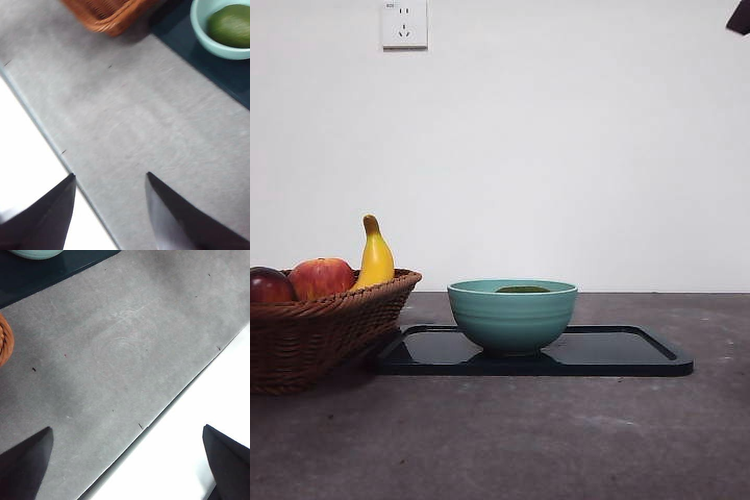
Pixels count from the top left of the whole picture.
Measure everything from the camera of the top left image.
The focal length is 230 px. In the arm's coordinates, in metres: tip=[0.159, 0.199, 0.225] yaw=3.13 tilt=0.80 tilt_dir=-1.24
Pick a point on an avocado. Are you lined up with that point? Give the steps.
Avocado: pixel (238, 25)
Going straight down, the gripper lands at: (159, 202)
Error right in the image ≈ 0.115 m
Error up in the image ≈ 0.200 m
Image right, in the arm's axes = (cos(yaw), sin(yaw)) = (cos(3.13), sin(3.13)) = (-1.000, 0.012)
Image up, in the arm's axes = (-sin(yaw), cos(yaw)) = (-0.012, -1.000)
Move = error right * image right + error up * image up = 0.115 * (-1.000, 0.012) + 0.200 * (-0.012, -1.000) = (-0.117, -0.199) m
Target = tip + move = (0.159, 0.199) + (-0.117, -0.199) = (0.042, 0.000) m
Length of the move = sqrt((-0.117)^2 + (-0.199)^2) = 0.231 m
Lined up (within 0.02 m)? 0.231 >= 0.02, so no
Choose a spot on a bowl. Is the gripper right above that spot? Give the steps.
Bowl: pixel (209, 39)
Going straight down, the gripper lands at: (159, 202)
Error right in the image ≈ 0.080 m
Error up in the image ≈ 0.188 m
Image right, in the arm's axes = (cos(yaw), sin(yaw)) = (cos(3.13), sin(3.13)) = (-1.000, 0.012)
Image up, in the arm's axes = (-sin(yaw), cos(yaw)) = (-0.012, -1.000)
Move = error right * image right + error up * image up = 0.080 * (-1.000, 0.012) + 0.188 * (-0.012, -1.000) = (-0.082, -0.187) m
Target = tip + move = (0.159, 0.199) + (-0.082, -0.187) = (0.077, 0.012) m
Length of the move = sqrt((-0.082)^2 + (-0.187)^2) = 0.204 m
Lined up (within 0.02 m)? 0.204 >= 0.02, so no
